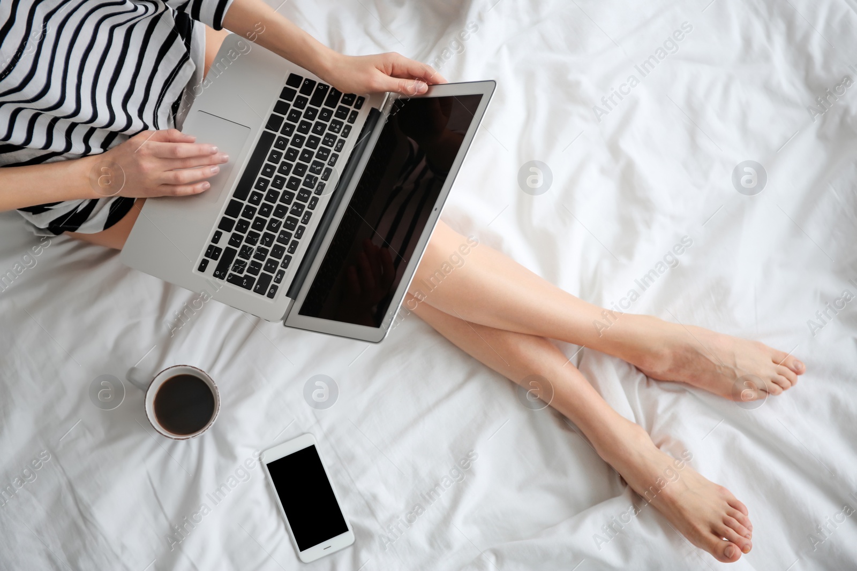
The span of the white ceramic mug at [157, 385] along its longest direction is thirteen centimetres.
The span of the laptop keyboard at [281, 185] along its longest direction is twenty-six centimetres.
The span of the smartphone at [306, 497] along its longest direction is fifteen centimetres.
